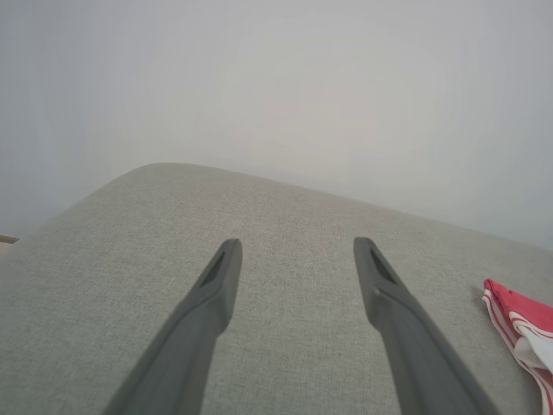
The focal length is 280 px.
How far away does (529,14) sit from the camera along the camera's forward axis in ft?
1.35

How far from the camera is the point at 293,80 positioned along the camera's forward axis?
544 millimetres

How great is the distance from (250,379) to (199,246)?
0.14 m

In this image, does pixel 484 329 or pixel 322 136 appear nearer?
pixel 484 329

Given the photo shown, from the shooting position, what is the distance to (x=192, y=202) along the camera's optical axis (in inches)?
14.86

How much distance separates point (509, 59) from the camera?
1.503 feet

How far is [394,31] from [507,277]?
428 millimetres

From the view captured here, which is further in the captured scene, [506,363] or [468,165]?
[468,165]

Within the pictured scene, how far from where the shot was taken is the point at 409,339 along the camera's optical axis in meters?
0.07

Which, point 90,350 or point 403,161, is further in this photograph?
point 403,161

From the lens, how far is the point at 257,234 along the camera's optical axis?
1.088 feet

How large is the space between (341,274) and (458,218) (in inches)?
19.77

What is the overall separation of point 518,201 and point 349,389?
0.65m

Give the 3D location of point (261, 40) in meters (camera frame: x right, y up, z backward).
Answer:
(-0.029, 0.309, -0.519)

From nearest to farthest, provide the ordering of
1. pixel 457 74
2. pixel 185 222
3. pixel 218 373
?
pixel 218 373
pixel 185 222
pixel 457 74

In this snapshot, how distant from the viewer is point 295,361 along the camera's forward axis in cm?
21.4

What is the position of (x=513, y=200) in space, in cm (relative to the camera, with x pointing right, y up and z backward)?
(53.7, 1.4, -59.3)

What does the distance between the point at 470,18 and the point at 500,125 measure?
0.21 m

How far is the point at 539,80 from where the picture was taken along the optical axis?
46.7 centimetres

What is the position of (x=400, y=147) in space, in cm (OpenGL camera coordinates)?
(25.8, 12.6, -57.5)

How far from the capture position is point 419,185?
61.2 cm

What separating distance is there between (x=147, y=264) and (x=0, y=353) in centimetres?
11.2

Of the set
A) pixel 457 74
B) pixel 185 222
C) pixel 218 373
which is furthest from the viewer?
pixel 457 74
